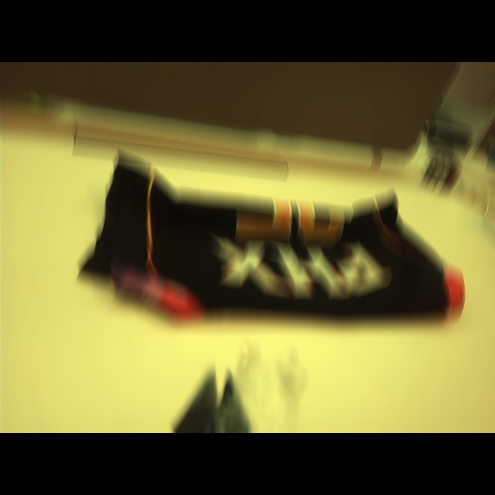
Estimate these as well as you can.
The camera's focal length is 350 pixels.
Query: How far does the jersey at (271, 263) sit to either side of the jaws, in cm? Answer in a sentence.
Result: I'd say 2.6 cm to the right.
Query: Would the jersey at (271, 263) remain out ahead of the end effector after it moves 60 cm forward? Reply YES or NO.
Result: NO
